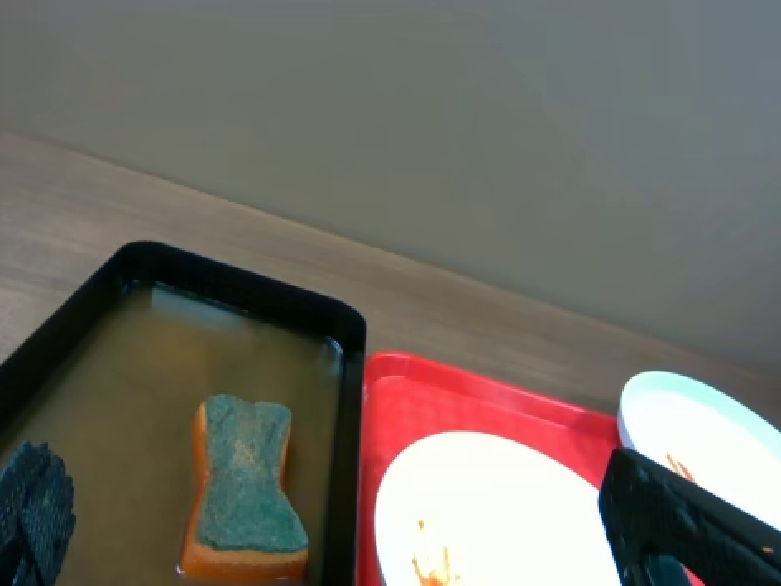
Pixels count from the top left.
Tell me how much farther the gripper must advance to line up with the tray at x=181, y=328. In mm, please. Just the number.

254

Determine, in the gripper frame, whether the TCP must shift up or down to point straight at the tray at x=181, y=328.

down

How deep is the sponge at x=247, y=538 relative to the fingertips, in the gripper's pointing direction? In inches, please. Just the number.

3.5

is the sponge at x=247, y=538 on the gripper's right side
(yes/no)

No.

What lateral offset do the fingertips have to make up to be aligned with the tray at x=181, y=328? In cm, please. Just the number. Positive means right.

-10.8

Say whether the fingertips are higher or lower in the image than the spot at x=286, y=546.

Higher.

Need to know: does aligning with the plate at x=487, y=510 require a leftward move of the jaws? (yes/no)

No.

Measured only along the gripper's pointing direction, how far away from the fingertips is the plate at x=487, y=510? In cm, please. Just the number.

16.4

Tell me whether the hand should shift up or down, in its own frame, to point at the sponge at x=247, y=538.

down

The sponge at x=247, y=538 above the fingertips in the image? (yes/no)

No.

